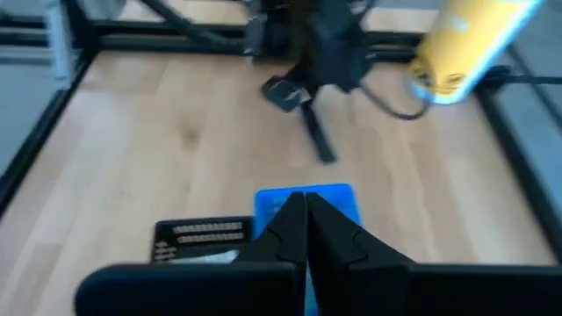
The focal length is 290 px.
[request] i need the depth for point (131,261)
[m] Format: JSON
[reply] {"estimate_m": 0.341}
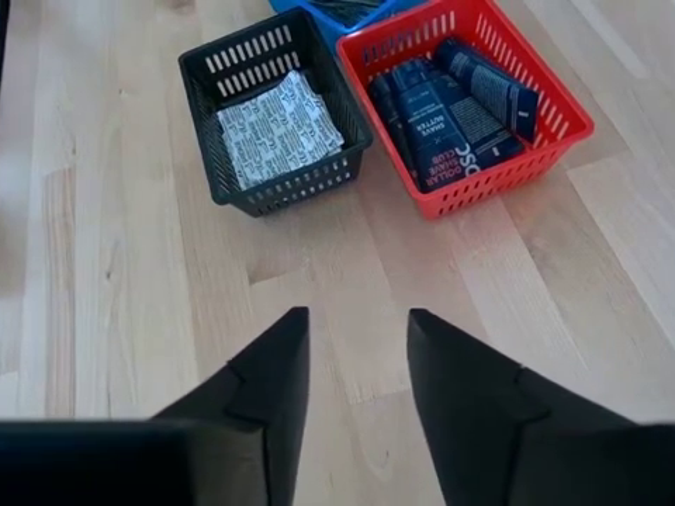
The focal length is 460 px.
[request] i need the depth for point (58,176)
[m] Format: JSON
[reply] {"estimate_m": 0.407}
